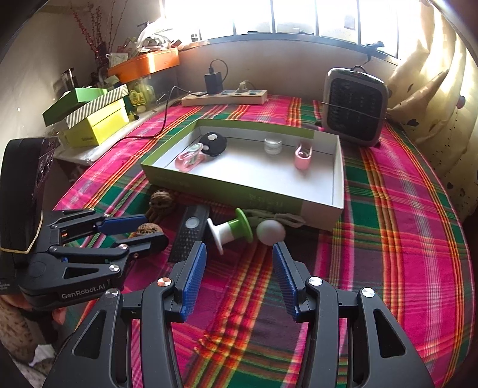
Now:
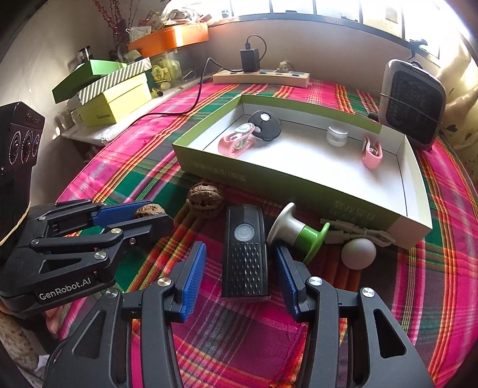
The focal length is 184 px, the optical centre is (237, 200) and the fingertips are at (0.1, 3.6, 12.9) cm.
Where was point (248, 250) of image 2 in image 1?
[191, 234]
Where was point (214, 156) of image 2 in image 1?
[171, 171]
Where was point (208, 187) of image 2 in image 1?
[163, 192]
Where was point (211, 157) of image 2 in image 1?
[169, 172]
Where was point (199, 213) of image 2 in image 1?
[158, 210]
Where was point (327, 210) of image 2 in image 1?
[247, 202]
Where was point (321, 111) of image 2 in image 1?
[262, 127]
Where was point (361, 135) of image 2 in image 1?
[296, 142]
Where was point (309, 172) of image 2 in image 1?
[240, 178]
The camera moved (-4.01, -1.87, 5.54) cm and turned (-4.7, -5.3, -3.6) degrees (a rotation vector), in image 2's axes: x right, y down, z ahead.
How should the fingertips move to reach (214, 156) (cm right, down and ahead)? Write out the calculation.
Same point in image 1: (171, 171)
Lens distortion: too large to triangulate
Depth ~ 14.5 cm
Right of the camera = (x - centre x) * depth / focal length = (214 - 237) * 14.5 / 184 = -1.8 cm
Down from the camera = (y - centre y) * depth / focal length = (156 - 200) * 14.5 / 184 = -3.5 cm
Offset = (right, down, depth) - fingertips = (-1.8, -3.5, 14.5) - (0.1, 3.6, 12.9) = (-1.9, -7.1, 1.6) cm
Would closing now pinch that exact spot? no
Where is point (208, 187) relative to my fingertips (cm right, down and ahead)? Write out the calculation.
Same point in image 1: (163, 192)
Lens distortion: too large to triangulate
Depth ~ 13.7 cm
Right of the camera = (x - centre x) * depth / focal length = (208 - 237) * 13.7 / 184 = -2.2 cm
Down from the camera = (y - centre y) * depth / focal length = (187 - 200) * 13.7 / 184 = -1.0 cm
Offset = (right, down, depth) - fingertips = (-2.2, -1.0, 13.7) - (0.1, 3.6, 12.9) = (-2.3, -4.6, 0.8) cm
Would closing now pinch that exact spot? no
